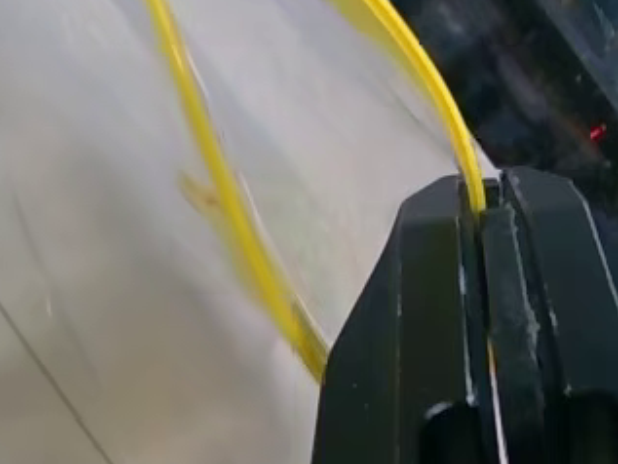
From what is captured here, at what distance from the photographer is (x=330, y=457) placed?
6.5cm

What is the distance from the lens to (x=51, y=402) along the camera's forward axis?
17.1 centimetres

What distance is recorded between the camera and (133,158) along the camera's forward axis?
0.232m

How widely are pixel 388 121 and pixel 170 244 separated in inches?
9.91

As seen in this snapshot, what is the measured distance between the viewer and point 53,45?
231 mm

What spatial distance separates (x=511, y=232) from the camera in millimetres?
80

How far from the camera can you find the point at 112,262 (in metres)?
0.204

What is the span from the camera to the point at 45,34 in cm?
23.2

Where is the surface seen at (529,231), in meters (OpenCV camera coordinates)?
(0.022, 0.000, 0.076)

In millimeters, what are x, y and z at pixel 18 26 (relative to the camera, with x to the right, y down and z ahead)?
(-82, -59, 224)

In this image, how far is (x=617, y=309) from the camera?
0.218 feet

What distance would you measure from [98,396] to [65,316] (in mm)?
20

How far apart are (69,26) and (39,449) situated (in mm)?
134

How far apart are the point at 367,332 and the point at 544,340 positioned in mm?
16

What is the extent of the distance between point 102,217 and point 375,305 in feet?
0.487

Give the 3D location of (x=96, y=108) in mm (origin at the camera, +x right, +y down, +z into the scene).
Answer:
(-61, -37, 231)

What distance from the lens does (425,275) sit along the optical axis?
75 millimetres
